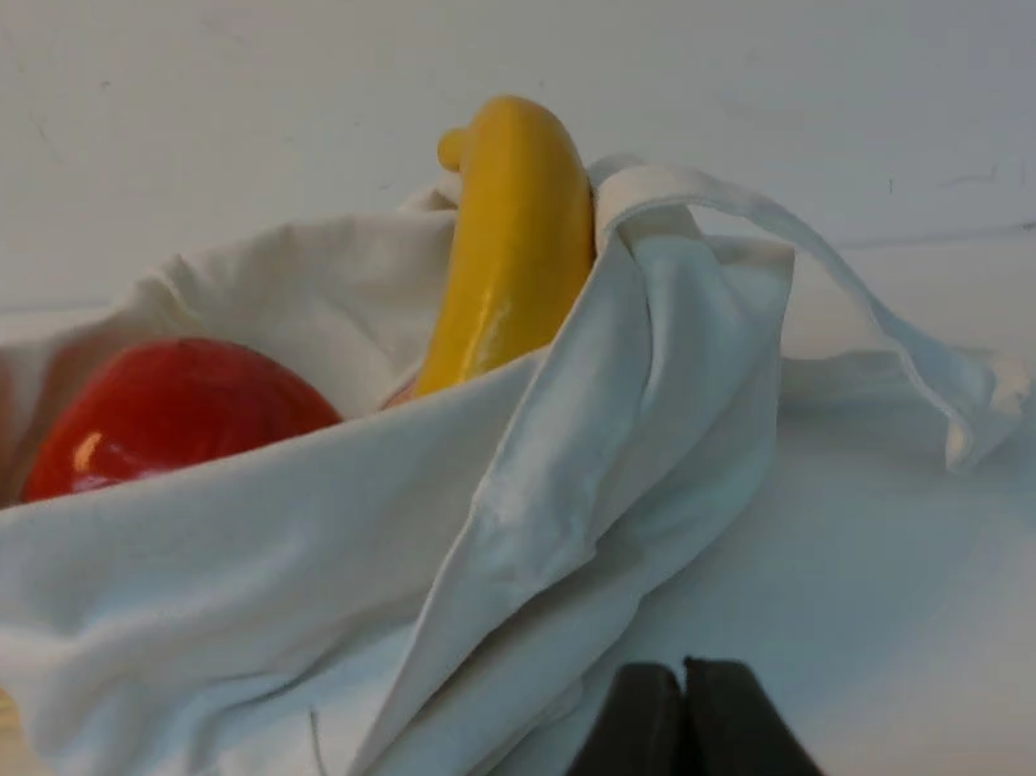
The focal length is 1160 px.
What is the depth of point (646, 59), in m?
0.55
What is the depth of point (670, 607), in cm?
35.9
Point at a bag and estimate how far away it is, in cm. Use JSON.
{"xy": [282, 629], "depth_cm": 25.3}
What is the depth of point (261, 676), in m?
0.26
